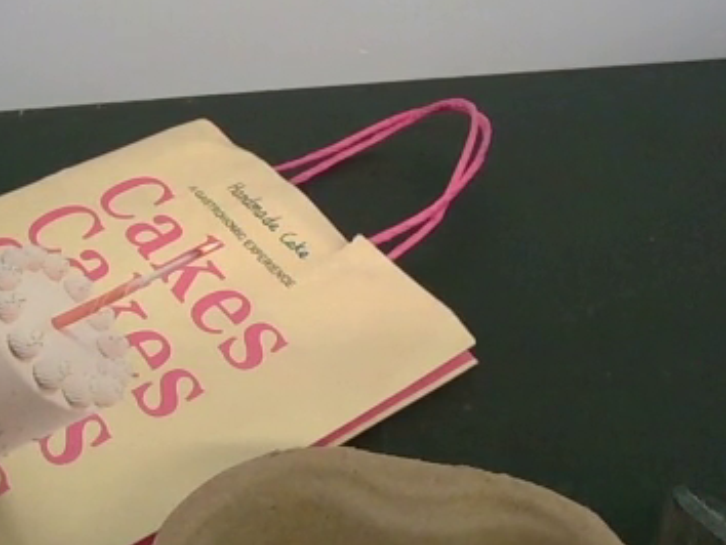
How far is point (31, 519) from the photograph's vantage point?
230 millimetres

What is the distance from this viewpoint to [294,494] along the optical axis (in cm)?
18.0

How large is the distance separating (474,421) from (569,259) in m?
0.095

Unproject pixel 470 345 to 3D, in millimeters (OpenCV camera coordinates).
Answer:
(37, 25, 284)

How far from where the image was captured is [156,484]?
0.241 metres

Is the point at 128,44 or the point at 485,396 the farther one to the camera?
the point at 128,44

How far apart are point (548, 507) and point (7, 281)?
0.236m

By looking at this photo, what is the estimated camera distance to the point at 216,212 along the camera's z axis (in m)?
0.343

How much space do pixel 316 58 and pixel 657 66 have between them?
0.627ft

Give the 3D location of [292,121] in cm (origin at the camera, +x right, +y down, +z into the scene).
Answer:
(-3.9, -8.3, 43.9)

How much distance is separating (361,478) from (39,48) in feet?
1.270

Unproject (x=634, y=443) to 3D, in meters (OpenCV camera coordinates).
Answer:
(0.084, 0.054, 0.261)

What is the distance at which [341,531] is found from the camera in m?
0.180

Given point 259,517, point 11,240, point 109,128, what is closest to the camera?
point 259,517

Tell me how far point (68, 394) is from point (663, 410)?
0.198 m

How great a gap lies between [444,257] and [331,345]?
0.076m

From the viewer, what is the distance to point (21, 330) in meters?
0.293

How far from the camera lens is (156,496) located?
23.8 cm

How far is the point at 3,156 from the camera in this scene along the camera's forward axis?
424mm

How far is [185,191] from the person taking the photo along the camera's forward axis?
35.5 cm

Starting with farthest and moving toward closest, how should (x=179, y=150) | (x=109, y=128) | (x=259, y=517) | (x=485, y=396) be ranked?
1. (x=109, y=128)
2. (x=179, y=150)
3. (x=485, y=396)
4. (x=259, y=517)

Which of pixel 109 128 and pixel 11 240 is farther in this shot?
pixel 109 128

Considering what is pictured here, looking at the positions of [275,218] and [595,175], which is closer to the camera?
[275,218]
